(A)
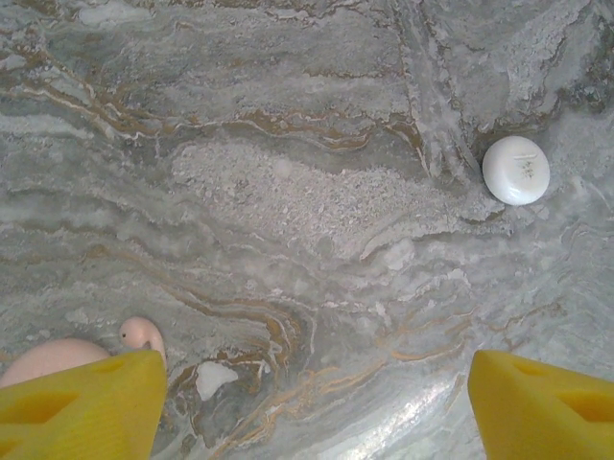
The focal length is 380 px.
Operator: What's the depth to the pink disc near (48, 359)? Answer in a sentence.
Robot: I'd say 16.7 cm.
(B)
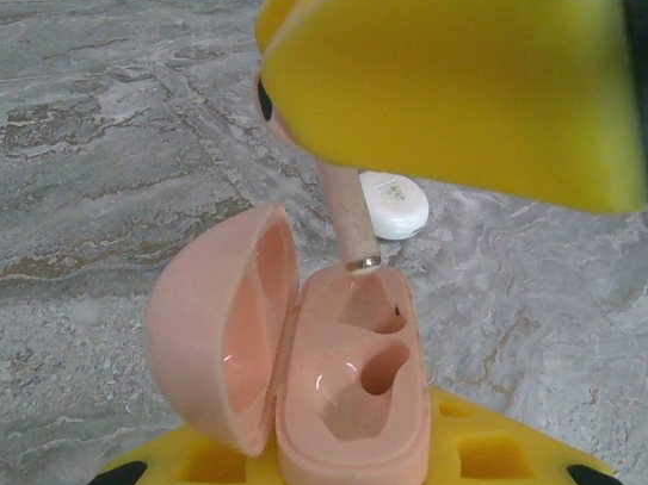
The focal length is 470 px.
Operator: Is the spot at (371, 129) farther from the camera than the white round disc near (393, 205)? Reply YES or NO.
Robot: NO
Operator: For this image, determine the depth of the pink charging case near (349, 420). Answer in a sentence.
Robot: It's roughly 6.4 cm from the lens.
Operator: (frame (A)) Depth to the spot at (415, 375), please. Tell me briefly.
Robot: Looks like 23.1 cm.
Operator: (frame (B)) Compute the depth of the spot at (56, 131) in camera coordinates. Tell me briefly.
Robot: Somewhere near 27.0 cm.
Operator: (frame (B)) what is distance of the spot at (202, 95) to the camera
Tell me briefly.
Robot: 32.9 cm, roughly.
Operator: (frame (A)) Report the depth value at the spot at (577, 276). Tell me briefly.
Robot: 27.8 cm from the camera.
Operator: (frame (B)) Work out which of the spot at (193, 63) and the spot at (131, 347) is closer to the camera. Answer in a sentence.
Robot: The spot at (131, 347) is in front.
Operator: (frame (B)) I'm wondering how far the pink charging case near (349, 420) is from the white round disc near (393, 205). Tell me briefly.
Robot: Roughly 20.8 cm.
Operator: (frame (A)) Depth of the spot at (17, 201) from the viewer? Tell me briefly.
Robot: 19.2 cm.
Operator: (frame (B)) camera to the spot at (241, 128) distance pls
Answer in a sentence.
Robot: It's 31.4 cm away.
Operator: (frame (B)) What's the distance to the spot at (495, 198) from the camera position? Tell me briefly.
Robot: Looks like 32.9 cm.
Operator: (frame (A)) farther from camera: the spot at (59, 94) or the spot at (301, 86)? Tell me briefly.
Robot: Probably the spot at (301, 86).
